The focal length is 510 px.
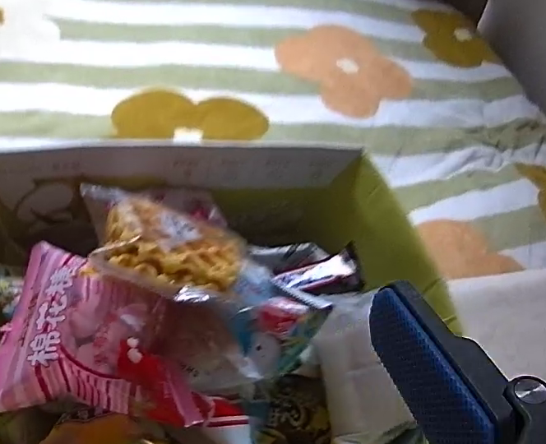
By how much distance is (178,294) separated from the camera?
0.246 m

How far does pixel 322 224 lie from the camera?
422 millimetres

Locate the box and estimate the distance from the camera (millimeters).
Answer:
(399,224), 361 millimeters

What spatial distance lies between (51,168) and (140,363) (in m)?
0.167

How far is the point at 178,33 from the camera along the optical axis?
0.940 metres

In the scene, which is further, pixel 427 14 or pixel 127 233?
pixel 427 14

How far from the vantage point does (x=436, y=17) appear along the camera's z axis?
121.5 centimetres

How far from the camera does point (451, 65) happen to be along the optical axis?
1090 mm

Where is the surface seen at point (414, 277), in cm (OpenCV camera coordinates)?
(10.0, 4.1, 34.8)

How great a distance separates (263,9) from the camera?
3.418 ft

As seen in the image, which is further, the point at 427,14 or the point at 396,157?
the point at 427,14

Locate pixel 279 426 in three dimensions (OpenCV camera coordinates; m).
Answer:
(0.009, 0.130, 0.305)

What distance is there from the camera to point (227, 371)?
0.274 metres

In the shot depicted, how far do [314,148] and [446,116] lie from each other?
694 millimetres

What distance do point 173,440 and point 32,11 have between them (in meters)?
0.925

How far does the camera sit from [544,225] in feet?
2.506

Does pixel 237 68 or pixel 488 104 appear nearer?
pixel 237 68

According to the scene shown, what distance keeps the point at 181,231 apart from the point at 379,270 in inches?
6.46
